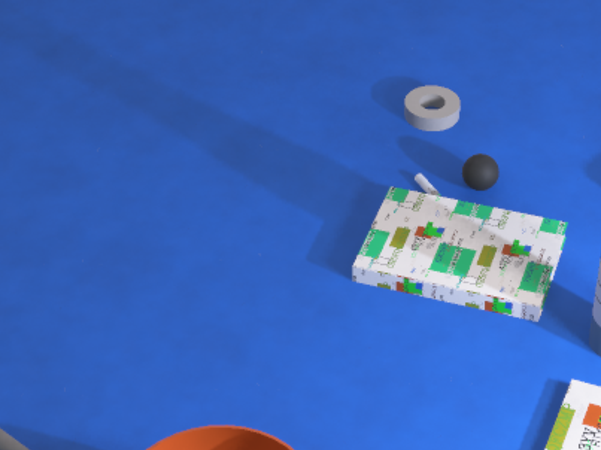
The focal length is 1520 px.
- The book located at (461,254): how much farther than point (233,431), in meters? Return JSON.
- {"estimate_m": 0.25}
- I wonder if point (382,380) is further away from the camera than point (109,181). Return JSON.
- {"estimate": false}
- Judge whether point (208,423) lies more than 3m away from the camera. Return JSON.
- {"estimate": false}
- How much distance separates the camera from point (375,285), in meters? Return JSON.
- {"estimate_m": 1.64}
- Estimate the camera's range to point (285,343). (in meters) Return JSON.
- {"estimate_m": 1.58}
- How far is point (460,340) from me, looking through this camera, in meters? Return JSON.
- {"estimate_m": 1.57}
